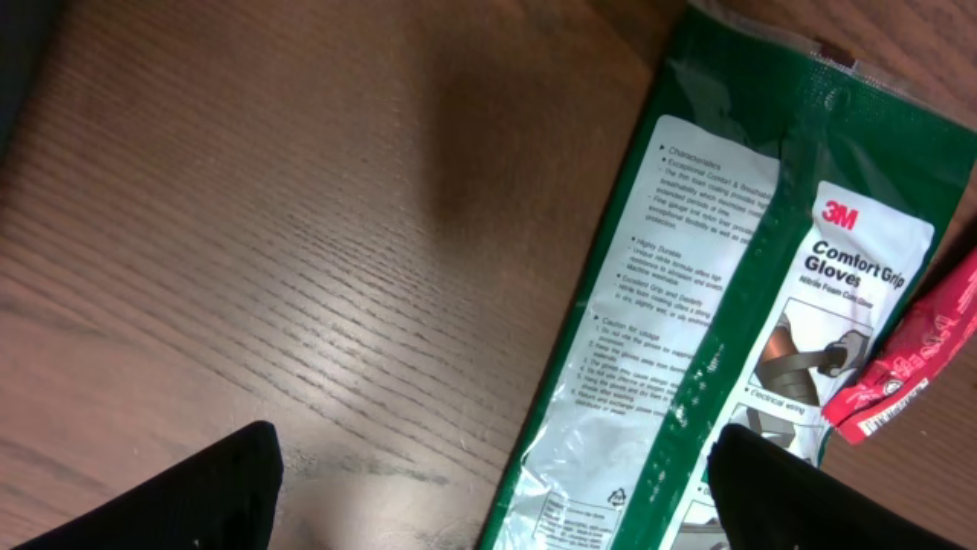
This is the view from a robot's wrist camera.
The gripper tips — how far from the red crinkled plastic snack packet? Report lengths in cm. Leave out the unit.

21.2

